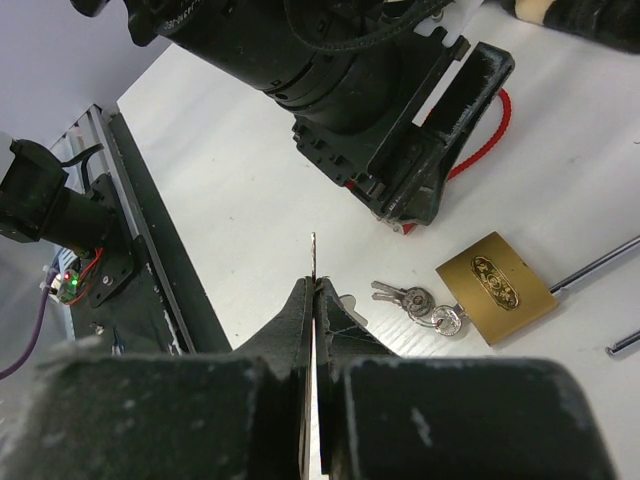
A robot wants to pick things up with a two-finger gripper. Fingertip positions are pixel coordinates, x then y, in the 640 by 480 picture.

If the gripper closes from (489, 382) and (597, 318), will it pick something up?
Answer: No

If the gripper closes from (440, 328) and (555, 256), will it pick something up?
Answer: Yes

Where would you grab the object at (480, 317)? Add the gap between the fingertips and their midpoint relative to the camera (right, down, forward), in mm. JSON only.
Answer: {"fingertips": [[447, 318], [543, 259]], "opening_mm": 67, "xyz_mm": [108, 30, 239]}

